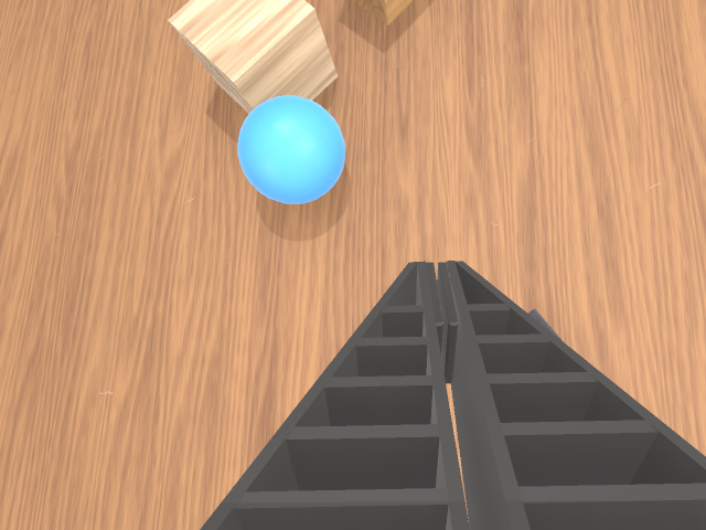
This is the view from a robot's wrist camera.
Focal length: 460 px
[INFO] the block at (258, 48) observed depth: 19.1 centimeters
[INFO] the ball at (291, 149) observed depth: 18.1 centimeters
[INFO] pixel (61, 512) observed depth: 21.2 centimeters
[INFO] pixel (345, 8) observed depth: 24.3 centimeters
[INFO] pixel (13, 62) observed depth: 27.4 centimeters
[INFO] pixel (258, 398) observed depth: 20.6 centimeters
